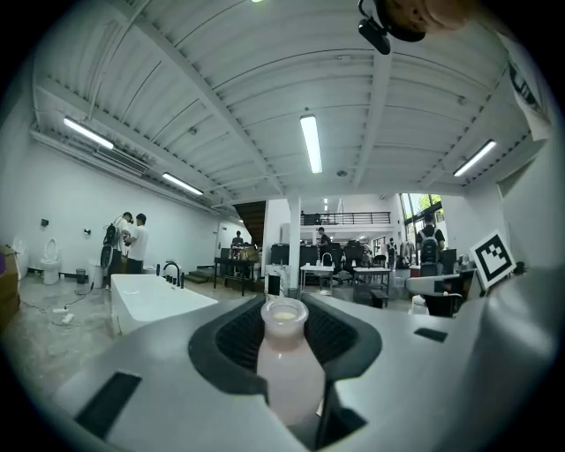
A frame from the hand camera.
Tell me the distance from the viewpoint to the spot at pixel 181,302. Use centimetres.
It's about 114.4 centimetres away.
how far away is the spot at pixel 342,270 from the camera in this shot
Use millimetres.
Close to 4057 millimetres.
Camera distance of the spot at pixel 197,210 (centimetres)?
Somewhere near 543.4 centimetres.
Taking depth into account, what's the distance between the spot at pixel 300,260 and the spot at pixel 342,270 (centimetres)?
144.7 centimetres
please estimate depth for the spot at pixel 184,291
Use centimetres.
Its depth is about 146.3 centimetres.
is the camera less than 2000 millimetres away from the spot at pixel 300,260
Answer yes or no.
no
